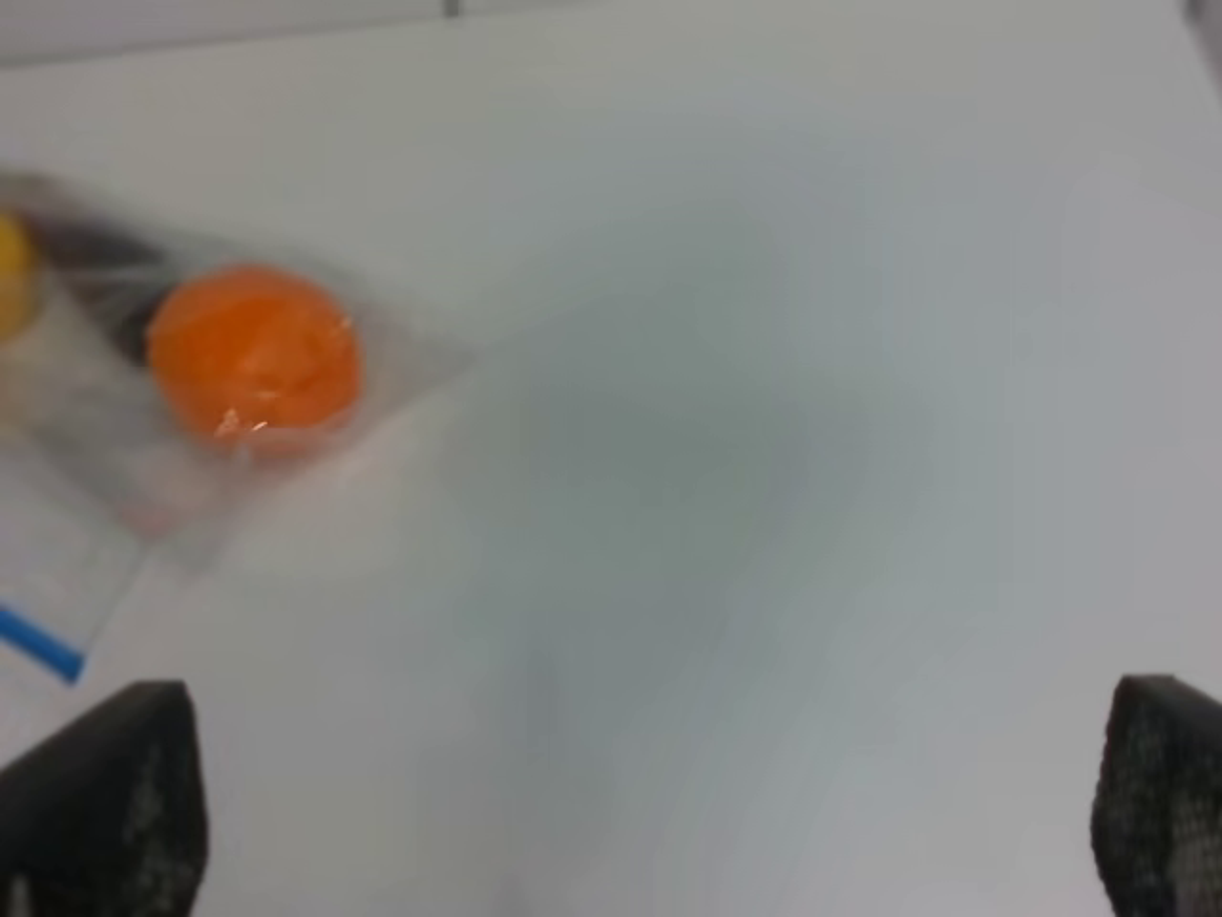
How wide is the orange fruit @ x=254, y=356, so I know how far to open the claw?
2.9 inches.
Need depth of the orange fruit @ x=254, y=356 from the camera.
16.9 inches.
